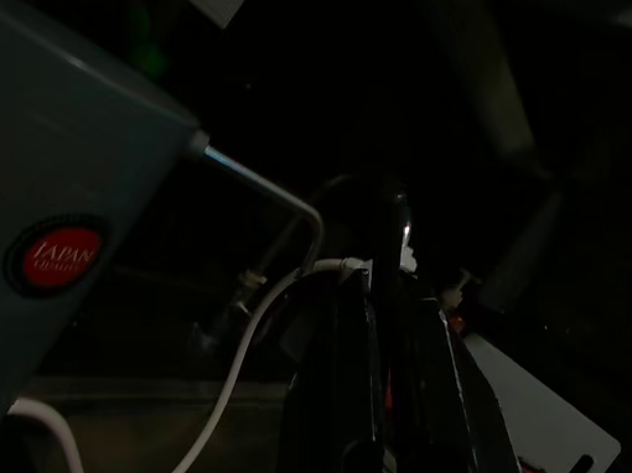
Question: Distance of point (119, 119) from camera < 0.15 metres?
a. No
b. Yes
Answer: a

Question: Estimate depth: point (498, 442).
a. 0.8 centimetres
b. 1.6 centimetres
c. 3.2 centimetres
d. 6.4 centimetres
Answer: d

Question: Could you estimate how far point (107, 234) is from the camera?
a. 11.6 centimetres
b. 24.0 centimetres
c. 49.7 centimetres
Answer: b

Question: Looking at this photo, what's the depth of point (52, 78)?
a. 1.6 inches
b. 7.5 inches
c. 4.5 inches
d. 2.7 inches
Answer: b

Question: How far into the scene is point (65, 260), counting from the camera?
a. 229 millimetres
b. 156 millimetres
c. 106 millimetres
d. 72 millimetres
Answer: a

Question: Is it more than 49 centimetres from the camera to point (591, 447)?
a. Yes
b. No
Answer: a

